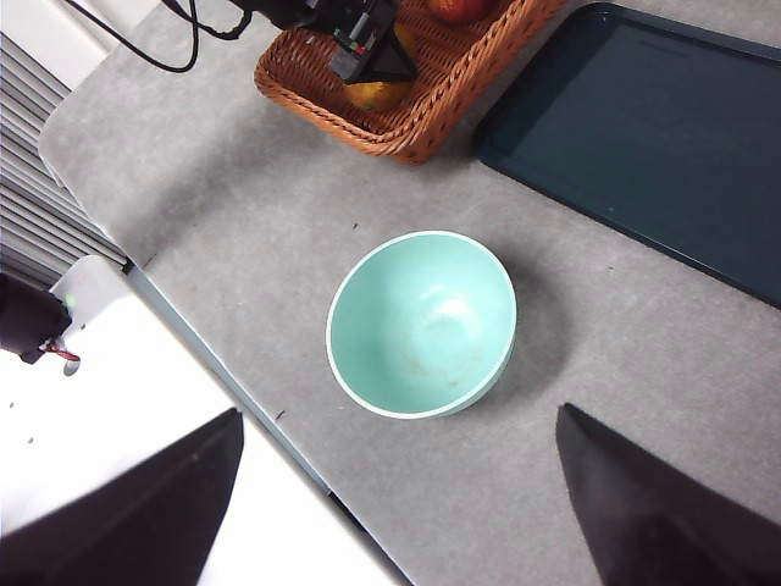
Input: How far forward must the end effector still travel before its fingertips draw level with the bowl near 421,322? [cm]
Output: 24.3 centimetres
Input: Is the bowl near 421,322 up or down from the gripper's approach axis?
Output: down
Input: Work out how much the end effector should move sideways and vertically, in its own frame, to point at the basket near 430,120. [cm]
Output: right 2.1 centimetres, then up 4.5 centimetres
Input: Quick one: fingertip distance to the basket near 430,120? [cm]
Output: 30.0 centimetres
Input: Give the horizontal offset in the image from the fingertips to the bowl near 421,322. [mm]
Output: right 14 millimetres
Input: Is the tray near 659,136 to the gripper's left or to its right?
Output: right
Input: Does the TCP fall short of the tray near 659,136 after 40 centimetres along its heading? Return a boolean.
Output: false
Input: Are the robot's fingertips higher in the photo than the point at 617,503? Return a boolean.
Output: true
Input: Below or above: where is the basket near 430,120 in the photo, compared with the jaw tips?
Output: above
